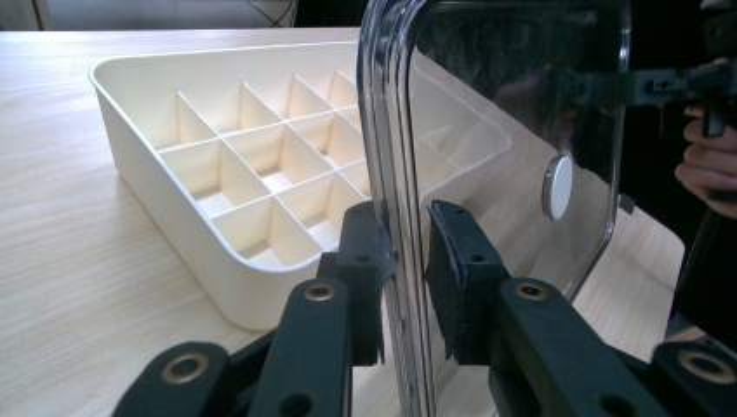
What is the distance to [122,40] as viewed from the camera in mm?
398

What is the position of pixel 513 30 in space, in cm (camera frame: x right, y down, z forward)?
(7.4, -9.1, 19.1)

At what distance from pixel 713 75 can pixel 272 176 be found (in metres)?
0.34

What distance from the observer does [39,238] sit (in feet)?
0.75

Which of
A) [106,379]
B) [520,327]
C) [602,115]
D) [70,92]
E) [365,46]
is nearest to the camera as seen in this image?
[520,327]

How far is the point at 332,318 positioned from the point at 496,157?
0.530 feet

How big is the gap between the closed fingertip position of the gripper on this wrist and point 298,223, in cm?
13.6

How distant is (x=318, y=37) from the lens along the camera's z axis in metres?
0.58

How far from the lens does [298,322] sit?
6.4 centimetres

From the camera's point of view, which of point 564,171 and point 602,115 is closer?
point 564,171

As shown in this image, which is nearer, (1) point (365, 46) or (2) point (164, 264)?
(1) point (365, 46)

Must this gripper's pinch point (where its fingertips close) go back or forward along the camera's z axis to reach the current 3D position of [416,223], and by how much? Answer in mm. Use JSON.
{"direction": "back", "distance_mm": 18}

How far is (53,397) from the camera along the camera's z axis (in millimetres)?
179

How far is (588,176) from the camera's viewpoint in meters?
0.29

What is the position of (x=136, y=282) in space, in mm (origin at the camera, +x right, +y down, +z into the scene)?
(-142, 45, 229)

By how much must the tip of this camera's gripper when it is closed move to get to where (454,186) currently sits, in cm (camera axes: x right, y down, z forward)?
(3.0, -1.8, 6.1)

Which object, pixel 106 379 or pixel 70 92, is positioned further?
pixel 70 92

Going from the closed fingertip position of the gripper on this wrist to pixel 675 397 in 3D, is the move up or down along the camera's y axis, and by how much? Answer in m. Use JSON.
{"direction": "down", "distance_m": 0.019}

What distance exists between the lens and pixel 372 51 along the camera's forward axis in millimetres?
89

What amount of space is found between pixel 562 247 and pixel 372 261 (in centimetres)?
24.3

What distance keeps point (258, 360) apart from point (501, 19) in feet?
0.60

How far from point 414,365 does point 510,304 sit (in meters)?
0.05

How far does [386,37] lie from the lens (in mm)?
88

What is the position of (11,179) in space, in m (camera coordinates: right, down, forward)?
(-0.237, -0.019, 0.248)

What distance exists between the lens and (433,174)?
0.528 feet

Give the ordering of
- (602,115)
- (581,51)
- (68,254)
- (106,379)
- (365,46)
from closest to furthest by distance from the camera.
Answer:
(365,46)
(106,379)
(68,254)
(581,51)
(602,115)

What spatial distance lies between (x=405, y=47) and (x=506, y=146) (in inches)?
5.33
